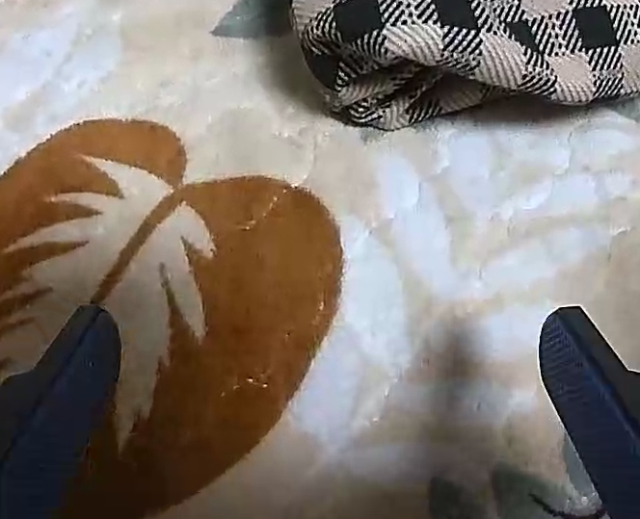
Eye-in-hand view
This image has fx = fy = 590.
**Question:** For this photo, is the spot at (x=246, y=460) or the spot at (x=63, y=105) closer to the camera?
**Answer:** Should be the spot at (x=246, y=460).

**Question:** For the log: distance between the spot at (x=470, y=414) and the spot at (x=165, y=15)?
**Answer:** I get 6.6 in.

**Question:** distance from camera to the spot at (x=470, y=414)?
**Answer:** Approximately 5.7 in.

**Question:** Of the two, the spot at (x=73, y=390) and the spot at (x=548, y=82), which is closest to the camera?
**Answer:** The spot at (x=73, y=390) sits closer.

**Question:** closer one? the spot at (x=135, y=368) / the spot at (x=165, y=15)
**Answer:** The spot at (x=135, y=368), by the look of it.

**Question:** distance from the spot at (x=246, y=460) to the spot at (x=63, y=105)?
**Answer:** Estimated: 5.0 in.

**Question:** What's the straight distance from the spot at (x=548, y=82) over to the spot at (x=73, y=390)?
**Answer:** That's roughly 5.6 in.

